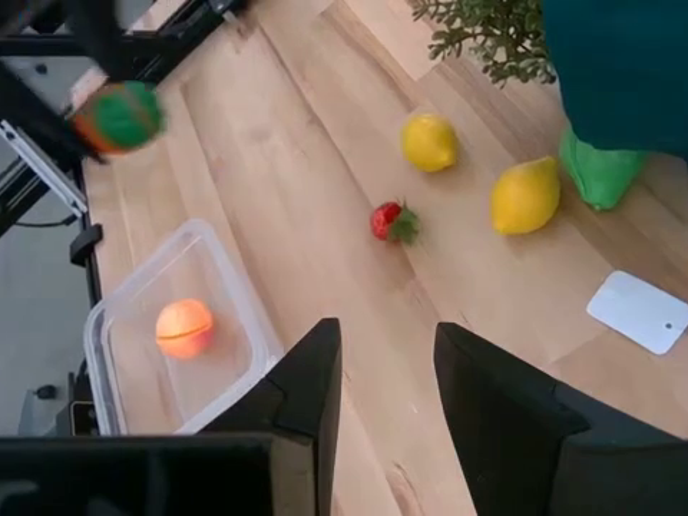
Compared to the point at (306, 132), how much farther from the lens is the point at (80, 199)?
approximately 158mm
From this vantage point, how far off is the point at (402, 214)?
approximately 362mm
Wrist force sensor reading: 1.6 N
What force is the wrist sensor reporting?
The wrist sensor is reporting a force of 1.6 N.
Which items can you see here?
I can see a strawberry, two yellow fruits, a clear container with a round orange object in it, a green object, a white tag, a leafy plant, a dark teal object, a blurry orange and green object, and black gripper jaws.
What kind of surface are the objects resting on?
A light wooden tabletop
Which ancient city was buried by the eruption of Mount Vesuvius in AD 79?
Pompeii was buried by the eruption of Mount Vesuvius in AD 79.
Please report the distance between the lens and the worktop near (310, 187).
approximately 448mm
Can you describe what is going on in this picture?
A robot's dark gripper jaws reach over a light wooden surface with fruit-like objects scattered on it, including a strawberry and two yellow ones. To the left, a clear plastic container holds a round orange object, and a blurry orange and green object appears above it near some dark equipment. A leafy plant, a dark teal object, a green object and a white tag are on the right side.
